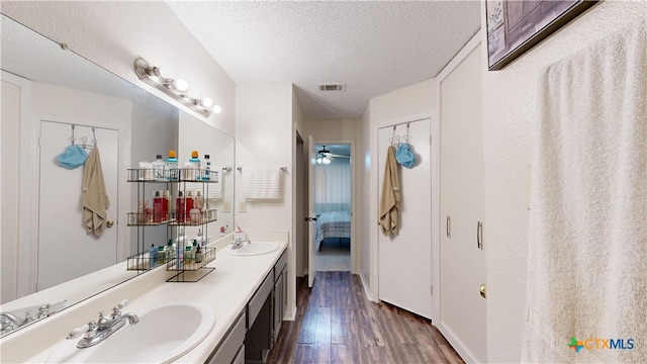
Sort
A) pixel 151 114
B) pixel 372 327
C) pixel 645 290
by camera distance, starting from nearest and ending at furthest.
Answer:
pixel 645 290
pixel 151 114
pixel 372 327

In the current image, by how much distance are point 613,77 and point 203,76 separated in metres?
2.14

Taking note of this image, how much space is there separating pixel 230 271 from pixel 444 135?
6.83 ft

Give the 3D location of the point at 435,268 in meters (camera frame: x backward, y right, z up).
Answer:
(-2.35, 1.08, -0.84)

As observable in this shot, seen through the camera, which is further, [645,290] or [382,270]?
[382,270]

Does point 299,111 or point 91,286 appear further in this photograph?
point 299,111

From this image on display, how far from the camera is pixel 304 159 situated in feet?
12.5

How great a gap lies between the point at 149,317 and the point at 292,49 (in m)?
1.91

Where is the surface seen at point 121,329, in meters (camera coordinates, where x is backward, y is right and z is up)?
(-0.92, -0.76, -0.56)

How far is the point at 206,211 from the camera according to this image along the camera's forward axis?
5.20 ft

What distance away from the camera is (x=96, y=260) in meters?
1.03

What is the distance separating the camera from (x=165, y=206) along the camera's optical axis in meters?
1.38

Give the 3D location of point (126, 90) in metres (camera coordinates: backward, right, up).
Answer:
(-1.19, -0.96, 0.45)

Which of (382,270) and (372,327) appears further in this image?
(382,270)

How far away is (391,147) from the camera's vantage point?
2701 mm

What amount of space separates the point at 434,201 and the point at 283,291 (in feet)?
5.41

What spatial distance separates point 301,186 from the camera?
3596 mm

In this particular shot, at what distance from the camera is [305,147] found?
12.0ft

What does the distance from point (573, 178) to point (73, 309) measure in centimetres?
156

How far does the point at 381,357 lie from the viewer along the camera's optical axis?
1.91 metres

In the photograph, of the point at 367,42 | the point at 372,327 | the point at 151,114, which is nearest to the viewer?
the point at 151,114

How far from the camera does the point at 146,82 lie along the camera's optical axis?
133 centimetres

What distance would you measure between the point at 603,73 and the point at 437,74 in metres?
2.14
